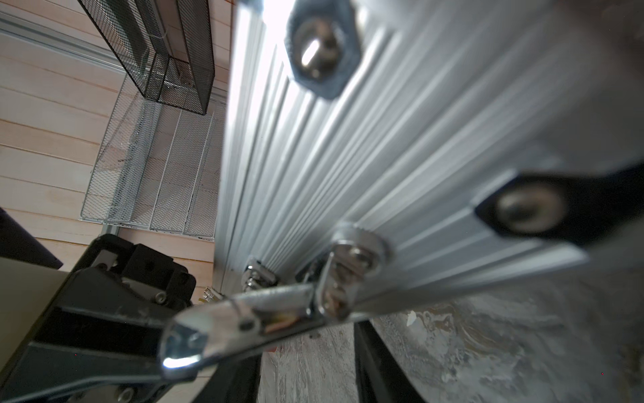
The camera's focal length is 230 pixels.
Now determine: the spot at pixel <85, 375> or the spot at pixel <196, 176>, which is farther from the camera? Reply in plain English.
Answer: I think the spot at pixel <196, 176>.
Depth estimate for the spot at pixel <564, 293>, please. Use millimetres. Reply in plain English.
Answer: The camera is 99 mm from the spot at pixel <564, 293>.
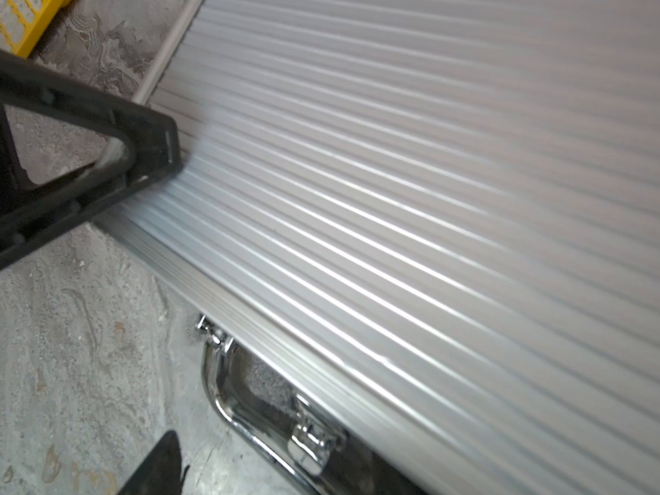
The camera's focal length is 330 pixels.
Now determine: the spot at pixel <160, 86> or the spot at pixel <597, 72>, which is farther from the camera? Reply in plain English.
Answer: I think the spot at pixel <160, 86>.
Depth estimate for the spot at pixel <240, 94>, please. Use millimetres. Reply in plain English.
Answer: The camera is 106 mm from the spot at pixel <240, 94>.
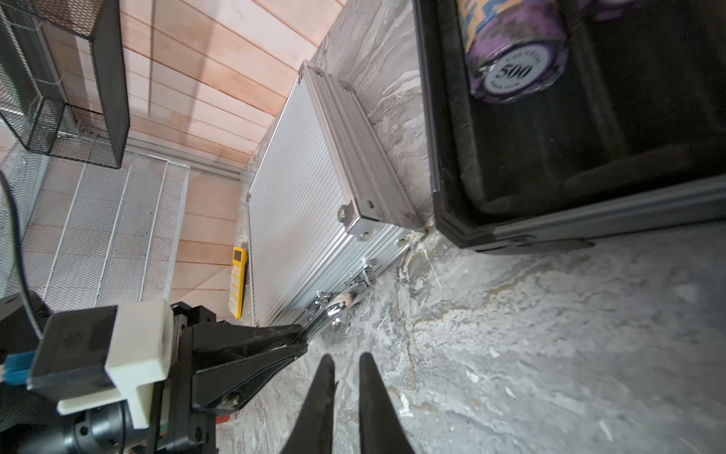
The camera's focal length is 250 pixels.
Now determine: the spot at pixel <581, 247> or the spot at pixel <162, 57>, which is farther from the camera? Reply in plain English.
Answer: I think the spot at pixel <162, 57>.
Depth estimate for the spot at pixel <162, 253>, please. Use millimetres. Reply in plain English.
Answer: The camera is 601 mm from the spot at pixel <162, 253>.
